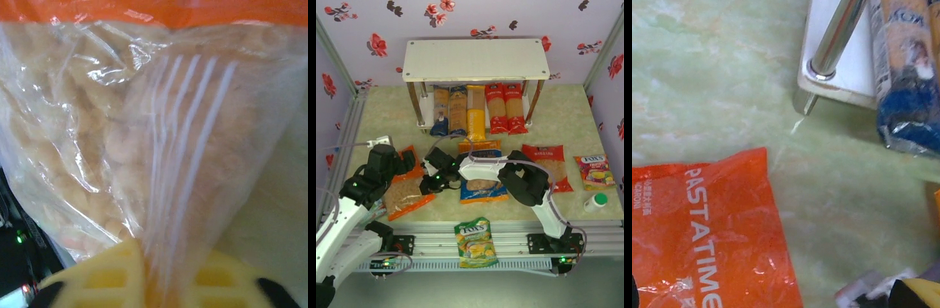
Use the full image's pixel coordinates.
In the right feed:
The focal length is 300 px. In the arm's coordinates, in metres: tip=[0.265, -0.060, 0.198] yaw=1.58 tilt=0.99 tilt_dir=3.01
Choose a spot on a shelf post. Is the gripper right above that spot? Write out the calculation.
Shelf post: pixel (835, 38)
Where the gripper would land: (722, 306)
Offset right in the picture ≈ 0.075 m
Offset up in the picture ≈ 0.213 m
Picture right, in the arm's axes = (cos(yaw), sin(yaw)) = (cos(1.58), sin(1.58)) = (-0.009, 1.000)
Picture up, in the arm's axes = (-sin(yaw), cos(yaw)) = (-1.000, -0.009)
Move = offset right × picture right + offset up × picture up = 0.075 × (-0.009, 1.000) + 0.213 × (-1.000, -0.009) = (-0.214, 0.073) m
Goal = tip + move = (0.265, -0.060) + (-0.214, 0.073) = (0.051, 0.013) m
Length of the move = √((-0.214)² + 0.073²) = 0.226 m
Lined up (within 0.02 m)? 0.226 ≥ 0.02, so no
